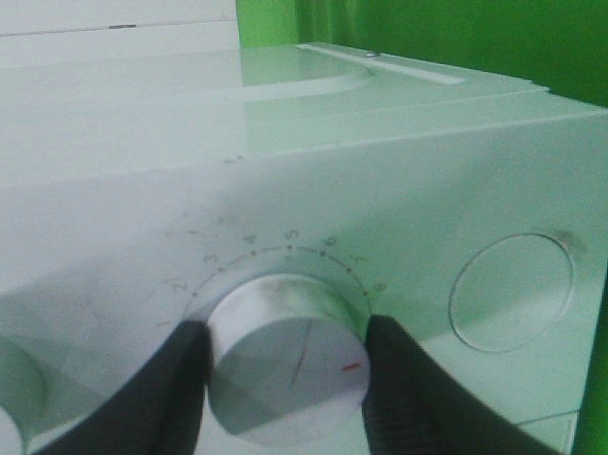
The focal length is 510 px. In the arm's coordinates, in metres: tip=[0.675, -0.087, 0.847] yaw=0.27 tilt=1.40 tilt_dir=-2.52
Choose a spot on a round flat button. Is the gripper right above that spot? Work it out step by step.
Round flat button: at (510, 291)
Spot straight below the gripper: (279, 361)
Gap right in the image: about -0.009 m (measured in the arm's xy plane; from this camera angle, the point appears right of the landing spot)
Gap up in the image: about 0.002 m
Image right, in the arm's axes = (cos(yaw), sin(yaw)) = (cos(0.27), sin(0.27)) = (0.964, 0.267)
Image up, in the arm's axes = (-sin(yaw), cos(yaw)) = (-0.267, 0.964)
Move = gap right * image right + gap up * image up = -0.009 * (0.964, 0.267) + 0.002 * (-0.267, 0.964) = (-0.009, 0.000) m
Goal = tip + move = (0.675, -0.087) + (-0.009, 0.000) = (0.666, -0.087) m
Length of the move = sqrt((-0.009)^2 + 0.000^2) = 0.009 m
Lined up (within 0.02 m)? 0.009 < 0.02, so yes
